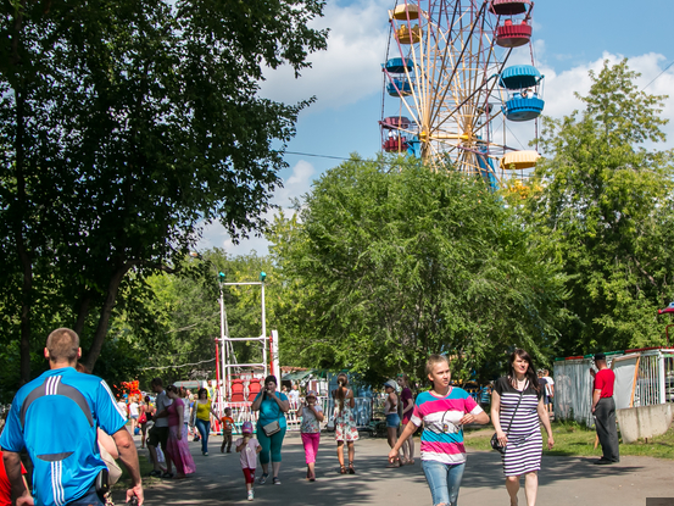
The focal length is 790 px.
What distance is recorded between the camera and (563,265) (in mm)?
31869

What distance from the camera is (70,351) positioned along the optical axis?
4.86 meters

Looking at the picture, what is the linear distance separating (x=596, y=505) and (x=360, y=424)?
1701cm

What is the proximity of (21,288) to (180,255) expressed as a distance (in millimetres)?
3220

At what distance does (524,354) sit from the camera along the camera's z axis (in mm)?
7918

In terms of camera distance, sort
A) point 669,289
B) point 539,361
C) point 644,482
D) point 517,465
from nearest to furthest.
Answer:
point 517,465, point 644,482, point 539,361, point 669,289

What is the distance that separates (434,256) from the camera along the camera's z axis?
74.4 ft

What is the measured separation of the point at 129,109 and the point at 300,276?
36.5ft

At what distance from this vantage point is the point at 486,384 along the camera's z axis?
27.9 m

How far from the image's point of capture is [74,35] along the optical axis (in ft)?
46.2

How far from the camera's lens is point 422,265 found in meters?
22.4

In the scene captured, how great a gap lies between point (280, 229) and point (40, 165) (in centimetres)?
3334

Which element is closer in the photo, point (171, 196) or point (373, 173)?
point (171, 196)

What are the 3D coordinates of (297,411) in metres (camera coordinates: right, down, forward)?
(-1.50, 6.07, 30.40)

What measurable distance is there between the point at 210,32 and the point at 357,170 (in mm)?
12489

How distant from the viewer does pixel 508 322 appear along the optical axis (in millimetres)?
24071

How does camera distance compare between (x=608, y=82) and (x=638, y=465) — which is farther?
(x=608, y=82)

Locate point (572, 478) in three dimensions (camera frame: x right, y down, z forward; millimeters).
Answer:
(3286, 3150, 11152)

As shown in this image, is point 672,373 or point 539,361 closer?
point 672,373

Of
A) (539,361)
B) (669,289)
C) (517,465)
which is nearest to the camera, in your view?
(517,465)

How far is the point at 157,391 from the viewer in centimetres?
1505

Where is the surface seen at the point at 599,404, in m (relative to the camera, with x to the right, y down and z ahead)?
(4.19, 2.42, 12.75)

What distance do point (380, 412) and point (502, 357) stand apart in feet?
18.8
